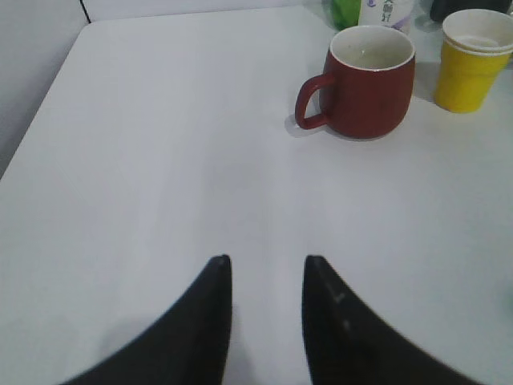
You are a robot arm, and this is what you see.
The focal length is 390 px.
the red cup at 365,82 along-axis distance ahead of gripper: 256 millimeters
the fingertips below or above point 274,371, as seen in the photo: above
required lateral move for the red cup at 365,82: right
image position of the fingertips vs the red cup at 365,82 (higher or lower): lower
